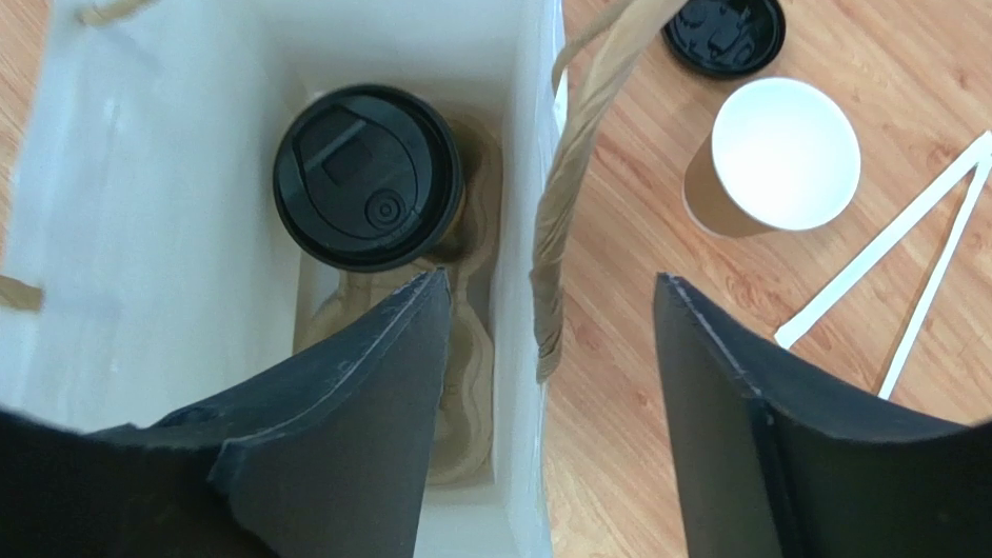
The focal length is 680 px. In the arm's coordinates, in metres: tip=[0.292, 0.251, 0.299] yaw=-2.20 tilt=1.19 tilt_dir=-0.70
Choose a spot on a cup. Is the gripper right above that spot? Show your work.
Cup: pixel (775, 166)
Spot straight below the gripper: (483, 367)
Gap right in the picture ~ 0.156 m
Gap up in the picture ~ 0.106 m
Picture right, in the arm's axes = (cos(yaw), sin(yaw)) = (cos(-2.20), sin(-2.20)) = (-0.589, -0.808)
Picture up, in the arm's axes = (-sin(yaw), cos(yaw)) = (0.808, -0.589)
Move = gap right * picture right + gap up * picture up = 0.156 * (-0.589, -0.808) + 0.106 * (0.808, -0.589) = (-0.006, -0.188) m
New position = tip + move = (0.292, 0.251) + (-0.006, -0.188) = (0.286, 0.063) m
Distance to move = sqrt((-0.006)**2 + (-0.188)**2) = 0.188 m
Lined up (within 0.02 m)? 0.188 >= 0.02, so no
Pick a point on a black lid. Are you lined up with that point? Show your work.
Black lid: pixel (368, 177)
Spot straight below the gripper: (483, 367)
Gap right in the picture ~ -0.060 m
Gap up in the picture ~ 0.077 m
Picture right, in the arm's axes = (cos(yaw), sin(yaw)) = (cos(-2.20), sin(-2.20)) = (-0.589, -0.808)
Picture up, in the arm's axes = (-sin(yaw), cos(yaw)) = (0.808, -0.589)
Move = gap right * picture right + gap up * picture up = -0.060 * (-0.589, -0.808) + 0.077 * (0.808, -0.589) = (0.098, 0.003) m
New position = tip + move = (0.292, 0.251) + (0.098, 0.003) = (0.390, 0.254) m
Distance to move = sqrt(0.098**2 + 0.003**2) = 0.098 m
Lined up (within 0.02 m)? 0.098 >= 0.02, so no
